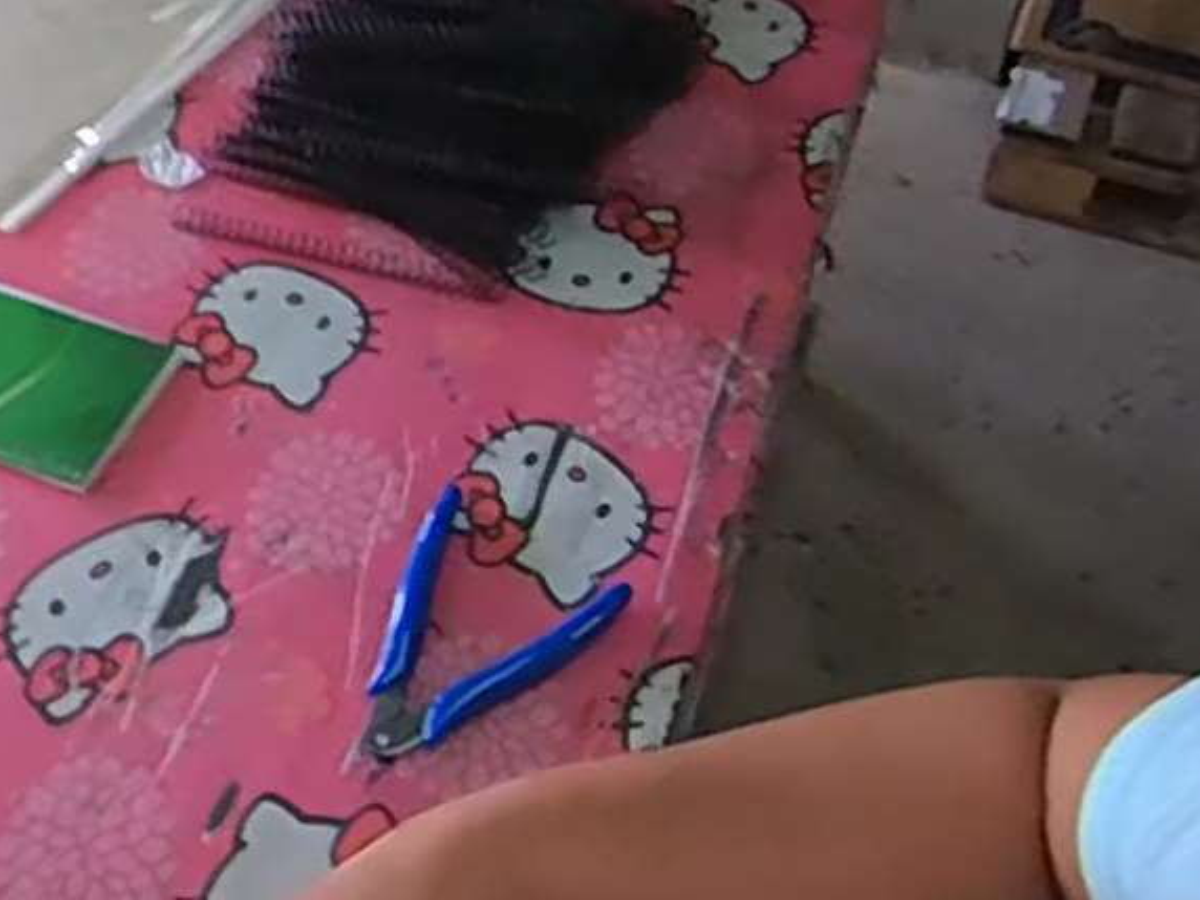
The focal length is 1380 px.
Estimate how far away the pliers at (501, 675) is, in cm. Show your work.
Edges: (366, 750), (630, 585)
Actual size parallel to the image plane: about 11.7 cm
Size in the image = sqrt((630 - 366)^2 + (750 - 585)^2) = 311 px
Depth = focal length * actual size / size in the image = 1380 * 11.7 / 311 = 51.9 cm
